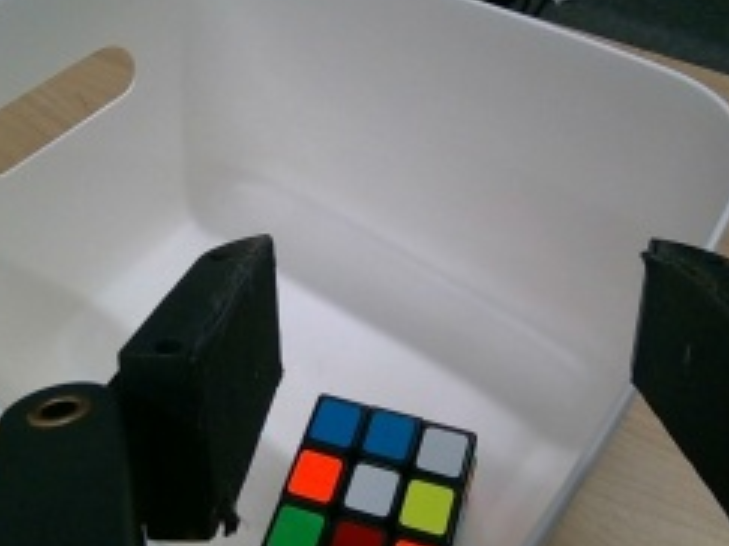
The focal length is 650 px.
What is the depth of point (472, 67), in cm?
24.0
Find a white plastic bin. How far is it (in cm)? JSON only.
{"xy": [460, 154], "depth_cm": 27.3}
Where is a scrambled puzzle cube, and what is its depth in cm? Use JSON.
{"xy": [364, 529], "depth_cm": 20.0}
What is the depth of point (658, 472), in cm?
26.7
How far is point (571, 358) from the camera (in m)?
0.293
